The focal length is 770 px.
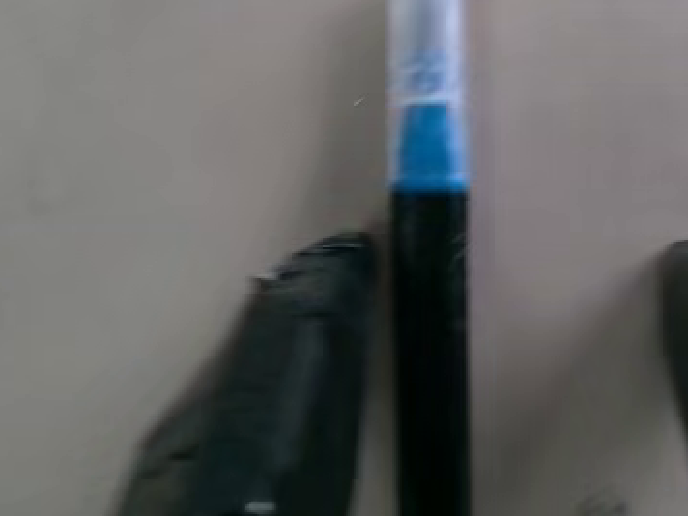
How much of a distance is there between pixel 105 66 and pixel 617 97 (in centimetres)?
7.2

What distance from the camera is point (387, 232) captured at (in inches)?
4.00

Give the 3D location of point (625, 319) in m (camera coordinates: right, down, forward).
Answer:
(0.036, 0.008, 0.094)

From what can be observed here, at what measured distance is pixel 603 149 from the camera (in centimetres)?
9.6

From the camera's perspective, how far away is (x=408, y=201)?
0.099 metres

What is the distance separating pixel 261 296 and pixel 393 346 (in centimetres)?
2.7

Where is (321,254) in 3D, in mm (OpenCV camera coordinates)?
(-3, -1, 100)

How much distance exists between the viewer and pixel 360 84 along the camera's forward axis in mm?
103

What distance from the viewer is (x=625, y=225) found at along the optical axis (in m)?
0.095

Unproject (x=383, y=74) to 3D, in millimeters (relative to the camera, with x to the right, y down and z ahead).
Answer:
(6, -25, 102)

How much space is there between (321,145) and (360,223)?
12 mm

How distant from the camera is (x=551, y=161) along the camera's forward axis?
3.82 inches

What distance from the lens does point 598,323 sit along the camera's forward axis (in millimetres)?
95

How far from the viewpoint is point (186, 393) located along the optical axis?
0.345 feet

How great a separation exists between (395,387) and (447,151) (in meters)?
0.032

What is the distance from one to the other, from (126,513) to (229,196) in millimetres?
50

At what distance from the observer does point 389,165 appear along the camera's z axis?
4.00 inches
